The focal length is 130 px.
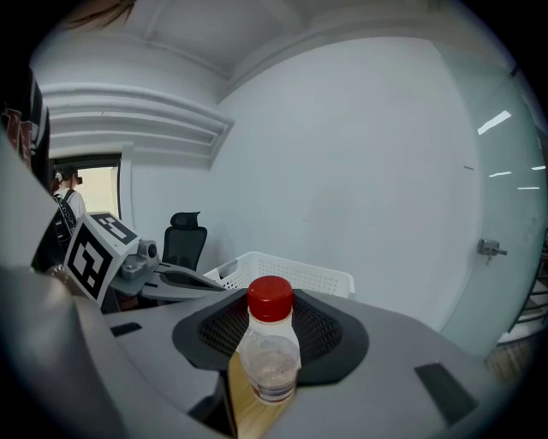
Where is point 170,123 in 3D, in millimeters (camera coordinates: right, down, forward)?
(-1096, -1068, 950)

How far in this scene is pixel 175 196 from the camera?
124.7cm

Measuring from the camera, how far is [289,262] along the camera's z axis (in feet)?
1.377

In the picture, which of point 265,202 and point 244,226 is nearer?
point 265,202

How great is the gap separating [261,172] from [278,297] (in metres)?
1.078

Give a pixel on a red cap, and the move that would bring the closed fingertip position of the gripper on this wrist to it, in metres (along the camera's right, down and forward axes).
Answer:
(269, 298), offset (0.004, 0.001, -0.022)

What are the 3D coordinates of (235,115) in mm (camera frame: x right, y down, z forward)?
(-423, -1176, 1137)

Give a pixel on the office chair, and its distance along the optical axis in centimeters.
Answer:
(183, 248), 102.7 centimeters

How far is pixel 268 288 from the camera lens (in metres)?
0.093

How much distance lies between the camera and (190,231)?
106.5 centimetres

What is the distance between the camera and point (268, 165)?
0.995 meters

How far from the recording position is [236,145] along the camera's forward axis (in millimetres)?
1172

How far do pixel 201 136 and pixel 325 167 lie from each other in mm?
1547

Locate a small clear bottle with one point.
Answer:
(271, 351)

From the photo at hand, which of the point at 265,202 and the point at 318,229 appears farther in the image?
the point at 265,202

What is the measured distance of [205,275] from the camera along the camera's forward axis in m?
0.318

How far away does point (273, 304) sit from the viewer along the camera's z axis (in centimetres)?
8.4

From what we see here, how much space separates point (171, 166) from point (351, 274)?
1.953m

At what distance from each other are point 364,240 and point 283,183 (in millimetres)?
668

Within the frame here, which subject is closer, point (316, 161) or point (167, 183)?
point (316, 161)
